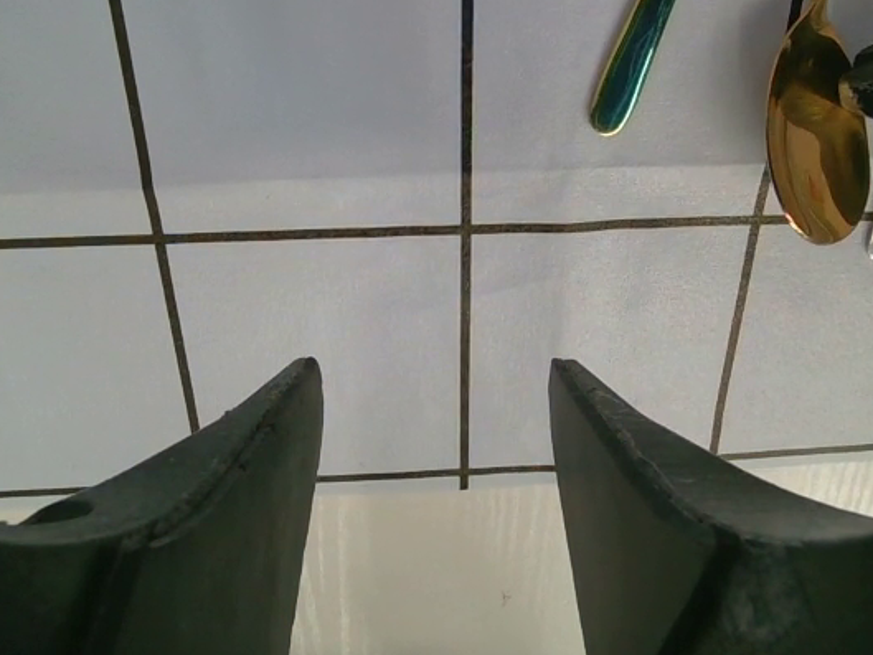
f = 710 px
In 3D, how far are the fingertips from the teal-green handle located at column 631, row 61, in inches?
The teal-green handle located at column 631, row 61 is 3.6 inches away.
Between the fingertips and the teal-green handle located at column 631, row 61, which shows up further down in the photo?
The fingertips are further down in the photo.
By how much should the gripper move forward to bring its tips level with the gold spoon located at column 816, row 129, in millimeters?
56 millimeters along the approach axis.
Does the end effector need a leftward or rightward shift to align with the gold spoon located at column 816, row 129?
That's right.
